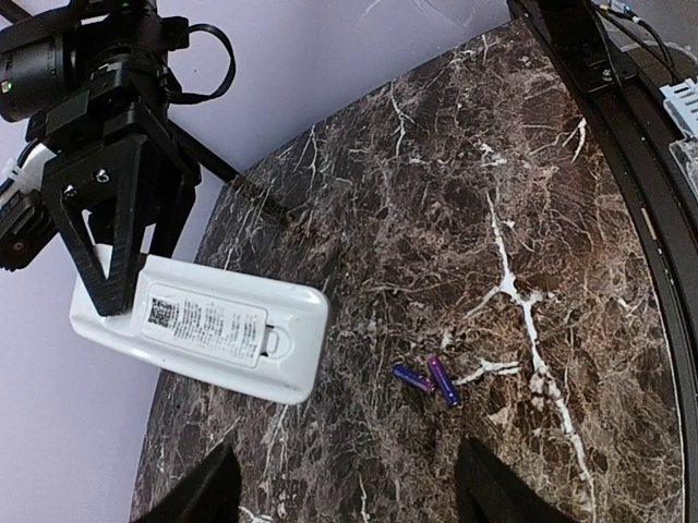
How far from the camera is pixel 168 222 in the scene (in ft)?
0.597

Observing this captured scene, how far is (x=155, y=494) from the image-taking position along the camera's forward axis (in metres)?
0.442

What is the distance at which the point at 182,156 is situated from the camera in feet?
0.653

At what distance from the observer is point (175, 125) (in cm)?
79.5

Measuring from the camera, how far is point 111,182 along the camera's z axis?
15.0cm

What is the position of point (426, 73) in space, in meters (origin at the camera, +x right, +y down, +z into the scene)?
(0.131, -0.286, 0.506)

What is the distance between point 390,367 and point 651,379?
20.8 cm

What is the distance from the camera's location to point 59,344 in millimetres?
504

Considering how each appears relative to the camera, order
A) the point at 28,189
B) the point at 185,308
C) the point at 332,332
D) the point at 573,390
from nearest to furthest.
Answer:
the point at 185,308 < the point at 28,189 < the point at 573,390 < the point at 332,332

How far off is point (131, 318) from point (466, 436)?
0.228m

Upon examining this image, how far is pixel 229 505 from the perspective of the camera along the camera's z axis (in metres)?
0.081

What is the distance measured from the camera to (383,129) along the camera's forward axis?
1.660ft

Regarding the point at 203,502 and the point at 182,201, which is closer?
the point at 203,502

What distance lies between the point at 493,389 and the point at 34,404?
0.652 meters

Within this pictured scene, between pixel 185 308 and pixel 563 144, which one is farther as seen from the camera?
pixel 563 144

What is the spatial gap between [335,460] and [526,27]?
578 mm

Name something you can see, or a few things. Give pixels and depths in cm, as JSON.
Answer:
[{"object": "batteries", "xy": [444, 382], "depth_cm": 26.3}]

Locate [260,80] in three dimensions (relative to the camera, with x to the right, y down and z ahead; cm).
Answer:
(-16.1, -36.9, 68.4)
